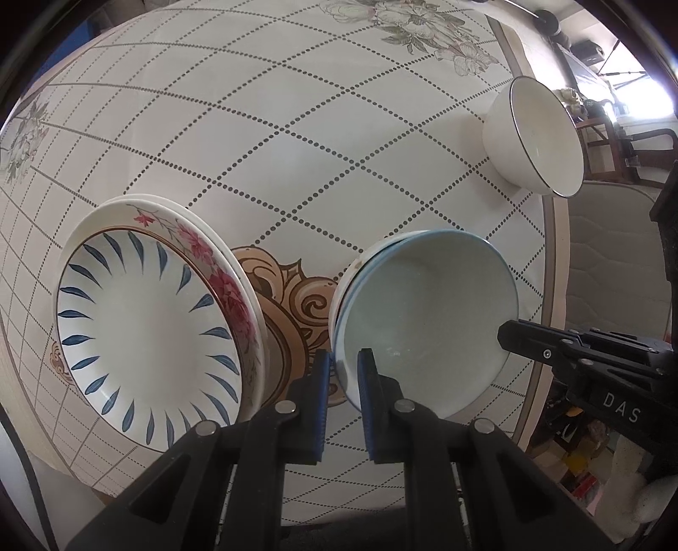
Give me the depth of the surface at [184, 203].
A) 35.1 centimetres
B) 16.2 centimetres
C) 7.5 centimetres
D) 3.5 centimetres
B

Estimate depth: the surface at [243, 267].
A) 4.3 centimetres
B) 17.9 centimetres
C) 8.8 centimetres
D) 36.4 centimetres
B

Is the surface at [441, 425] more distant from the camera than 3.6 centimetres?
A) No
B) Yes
B

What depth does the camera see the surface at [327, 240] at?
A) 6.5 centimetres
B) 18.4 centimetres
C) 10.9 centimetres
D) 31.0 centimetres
B

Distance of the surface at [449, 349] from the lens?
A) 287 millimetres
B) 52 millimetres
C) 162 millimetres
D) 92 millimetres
C

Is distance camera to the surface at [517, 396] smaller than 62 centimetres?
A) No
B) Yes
B

